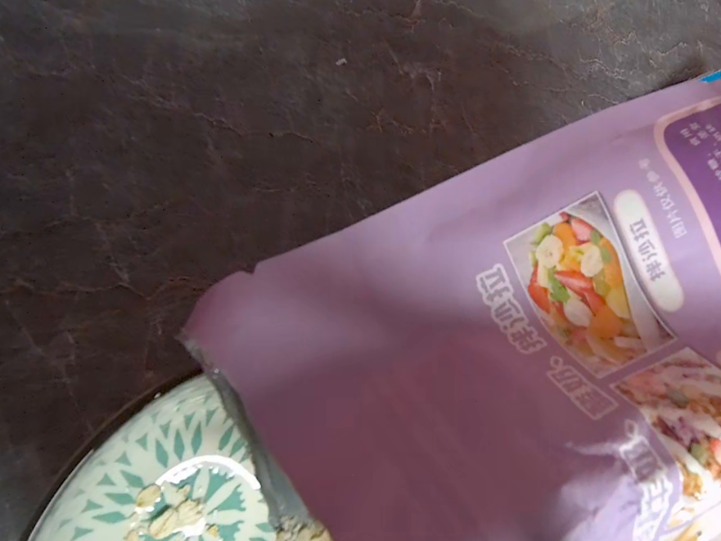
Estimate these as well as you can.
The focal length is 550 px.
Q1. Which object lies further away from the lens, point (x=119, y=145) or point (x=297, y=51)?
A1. point (x=297, y=51)

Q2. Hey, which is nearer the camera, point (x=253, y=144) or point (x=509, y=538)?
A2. point (x=509, y=538)

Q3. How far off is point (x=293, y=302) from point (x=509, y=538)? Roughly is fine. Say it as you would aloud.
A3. sixty-two millimetres

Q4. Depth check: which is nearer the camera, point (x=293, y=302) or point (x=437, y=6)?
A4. point (x=293, y=302)

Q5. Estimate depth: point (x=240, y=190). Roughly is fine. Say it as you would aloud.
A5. two hundred seventeen millimetres

